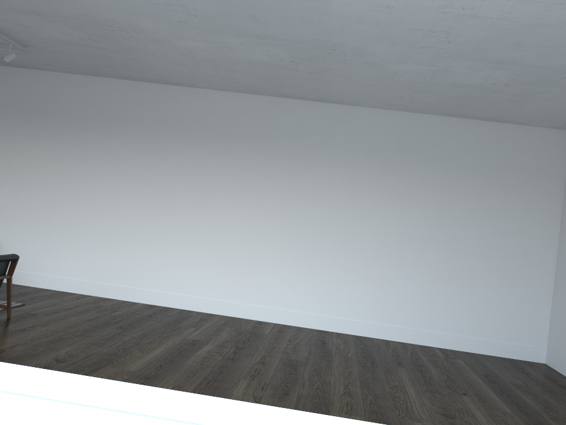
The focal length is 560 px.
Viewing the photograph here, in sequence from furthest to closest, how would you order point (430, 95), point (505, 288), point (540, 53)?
1. point (505, 288)
2. point (430, 95)
3. point (540, 53)

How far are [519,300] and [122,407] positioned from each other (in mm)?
6701

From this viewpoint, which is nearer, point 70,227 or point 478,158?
point 478,158

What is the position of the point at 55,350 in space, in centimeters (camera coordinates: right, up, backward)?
(-205, -124, -508)

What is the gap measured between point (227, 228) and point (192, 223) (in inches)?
21.0

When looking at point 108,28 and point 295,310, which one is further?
point 295,310

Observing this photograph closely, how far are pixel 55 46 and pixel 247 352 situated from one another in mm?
4454

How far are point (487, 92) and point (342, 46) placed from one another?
202 centimetres

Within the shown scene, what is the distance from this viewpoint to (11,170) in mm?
8441

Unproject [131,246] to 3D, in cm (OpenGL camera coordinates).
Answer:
(-221, -50, -822)

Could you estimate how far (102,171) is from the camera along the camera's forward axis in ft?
27.2

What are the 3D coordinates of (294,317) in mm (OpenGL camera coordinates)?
(157, -1477, -7924)

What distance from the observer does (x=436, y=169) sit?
25.7ft

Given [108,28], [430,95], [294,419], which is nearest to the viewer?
[294,419]

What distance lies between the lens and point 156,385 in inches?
176

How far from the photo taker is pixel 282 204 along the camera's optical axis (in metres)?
8.02

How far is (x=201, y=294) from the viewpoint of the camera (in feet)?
26.5

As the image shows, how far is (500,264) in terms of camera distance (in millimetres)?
7687

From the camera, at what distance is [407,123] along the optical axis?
7.88 metres

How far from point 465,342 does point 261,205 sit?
3420 millimetres

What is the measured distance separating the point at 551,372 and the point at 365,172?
353 centimetres

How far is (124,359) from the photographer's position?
506 centimetres

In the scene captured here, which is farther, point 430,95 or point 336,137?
point 336,137
